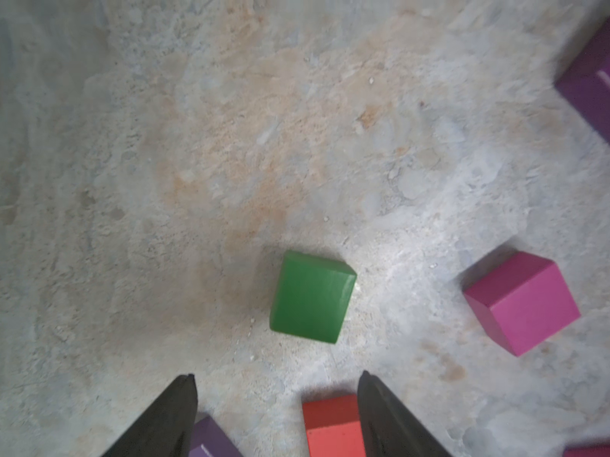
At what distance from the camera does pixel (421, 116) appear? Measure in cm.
10.7 cm
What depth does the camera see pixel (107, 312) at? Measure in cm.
10.5 cm
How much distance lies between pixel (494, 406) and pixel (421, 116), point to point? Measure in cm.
13.9 cm
